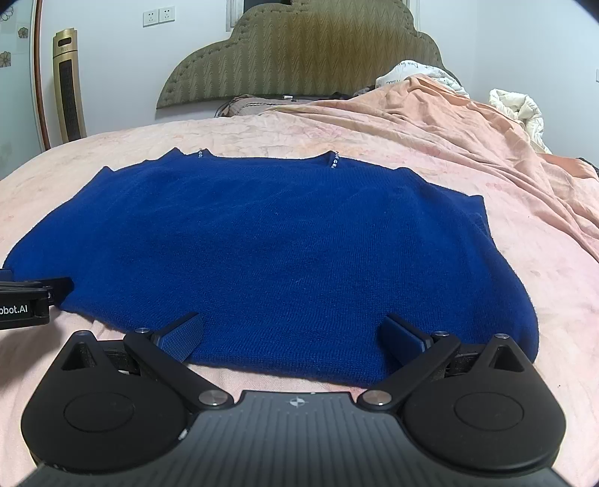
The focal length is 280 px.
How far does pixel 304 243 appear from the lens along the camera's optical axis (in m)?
0.182

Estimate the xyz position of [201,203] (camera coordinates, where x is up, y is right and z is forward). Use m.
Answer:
(0.043, -0.084, 0.235)

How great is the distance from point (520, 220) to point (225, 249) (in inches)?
12.41

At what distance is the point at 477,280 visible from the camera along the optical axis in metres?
0.145

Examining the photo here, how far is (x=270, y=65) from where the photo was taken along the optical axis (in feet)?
3.969

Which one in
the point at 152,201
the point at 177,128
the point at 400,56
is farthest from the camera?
the point at 400,56

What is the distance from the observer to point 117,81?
3.329 ft

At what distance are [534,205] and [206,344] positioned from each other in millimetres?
415

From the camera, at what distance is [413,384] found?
0.203 feet

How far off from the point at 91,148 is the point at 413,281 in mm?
676

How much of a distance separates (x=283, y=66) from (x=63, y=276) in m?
1.462

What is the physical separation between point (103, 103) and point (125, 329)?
1529mm

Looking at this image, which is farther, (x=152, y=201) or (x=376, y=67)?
(x=376, y=67)

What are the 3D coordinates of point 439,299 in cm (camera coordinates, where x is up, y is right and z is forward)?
(-2.8, 8.3, 14.5)

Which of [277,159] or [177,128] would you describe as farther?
[177,128]

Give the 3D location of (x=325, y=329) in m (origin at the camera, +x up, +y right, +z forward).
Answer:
(-0.040, 0.015, 0.139)

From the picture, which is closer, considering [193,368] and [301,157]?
[193,368]

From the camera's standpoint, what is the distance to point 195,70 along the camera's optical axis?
111.6 cm

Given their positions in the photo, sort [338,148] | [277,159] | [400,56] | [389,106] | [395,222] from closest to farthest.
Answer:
[395,222] → [277,159] → [338,148] → [389,106] → [400,56]

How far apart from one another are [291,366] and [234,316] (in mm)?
42

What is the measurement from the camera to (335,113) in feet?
1.780

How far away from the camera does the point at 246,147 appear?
1.327 feet

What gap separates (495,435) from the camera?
36 mm
